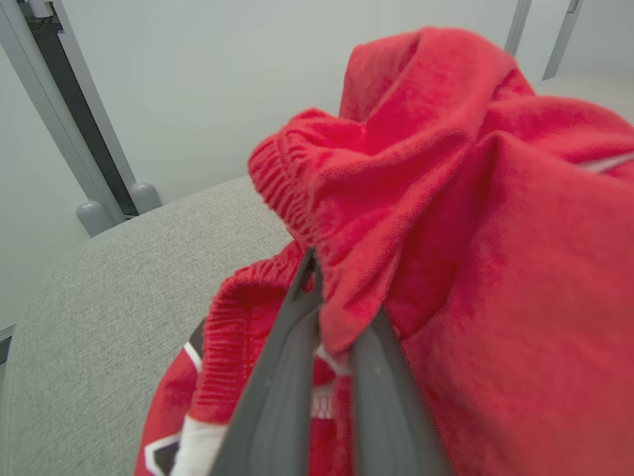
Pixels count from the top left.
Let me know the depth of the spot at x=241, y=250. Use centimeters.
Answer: 24.4 centimeters
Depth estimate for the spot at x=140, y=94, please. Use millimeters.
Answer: 481 millimeters
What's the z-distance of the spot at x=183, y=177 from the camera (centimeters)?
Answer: 59.3 centimeters
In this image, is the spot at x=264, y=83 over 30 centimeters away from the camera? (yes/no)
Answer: yes
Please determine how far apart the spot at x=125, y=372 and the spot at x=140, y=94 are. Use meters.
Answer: 0.440 meters
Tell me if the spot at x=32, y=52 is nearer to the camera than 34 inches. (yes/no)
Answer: yes
